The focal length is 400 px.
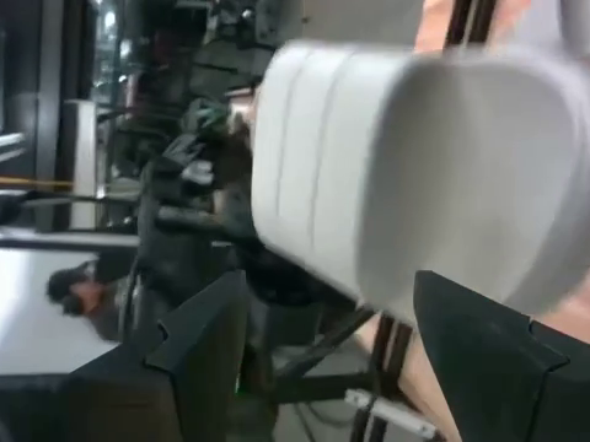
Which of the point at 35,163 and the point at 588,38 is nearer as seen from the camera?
the point at 588,38

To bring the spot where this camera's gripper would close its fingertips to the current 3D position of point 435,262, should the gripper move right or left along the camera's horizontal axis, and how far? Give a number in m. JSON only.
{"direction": "right", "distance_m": 0.041}

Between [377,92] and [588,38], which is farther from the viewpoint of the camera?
[588,38]

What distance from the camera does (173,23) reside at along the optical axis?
168.99 inches

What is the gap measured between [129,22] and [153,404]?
4930 millimetres

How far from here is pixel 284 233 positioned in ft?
0.58

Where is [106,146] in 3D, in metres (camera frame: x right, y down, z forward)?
(-2.112, -0.834, 4.495)

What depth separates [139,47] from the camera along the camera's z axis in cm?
427.4

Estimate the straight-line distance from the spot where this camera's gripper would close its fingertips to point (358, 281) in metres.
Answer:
0.04

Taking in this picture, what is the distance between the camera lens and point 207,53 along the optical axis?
4487 mm

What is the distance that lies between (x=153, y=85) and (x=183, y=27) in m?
0.71

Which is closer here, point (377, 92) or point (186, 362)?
point (186, 362)

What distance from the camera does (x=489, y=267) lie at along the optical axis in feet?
0.47

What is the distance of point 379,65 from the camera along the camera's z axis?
131mm

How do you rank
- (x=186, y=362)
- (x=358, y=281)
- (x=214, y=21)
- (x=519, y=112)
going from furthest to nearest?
1. (x=214, y=21)
2. (x=358, y=281)
3. (x=519, y=112)
4. (x=186, y=362)

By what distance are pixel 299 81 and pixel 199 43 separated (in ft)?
15.77

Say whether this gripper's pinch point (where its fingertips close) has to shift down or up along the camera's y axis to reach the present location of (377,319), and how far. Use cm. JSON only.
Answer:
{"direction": "down", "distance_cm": 18.0}

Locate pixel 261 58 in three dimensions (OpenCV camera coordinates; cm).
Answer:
(-39.2, -190.0, 464.6)

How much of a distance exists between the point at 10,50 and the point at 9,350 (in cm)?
282.5

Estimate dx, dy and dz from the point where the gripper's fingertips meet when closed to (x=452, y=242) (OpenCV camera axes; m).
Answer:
(0.046, -0.010, 0.039)

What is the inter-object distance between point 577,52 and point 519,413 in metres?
0.50

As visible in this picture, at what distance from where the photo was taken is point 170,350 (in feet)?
0.21

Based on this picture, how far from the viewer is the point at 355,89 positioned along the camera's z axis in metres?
0.13

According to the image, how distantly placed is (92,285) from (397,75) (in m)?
2.56

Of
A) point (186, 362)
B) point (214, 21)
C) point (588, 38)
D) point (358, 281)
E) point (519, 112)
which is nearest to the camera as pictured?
point (186, 362)

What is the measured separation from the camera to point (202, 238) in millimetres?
290

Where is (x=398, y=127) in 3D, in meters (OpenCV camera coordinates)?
(0.034, -0.031, 0.131)
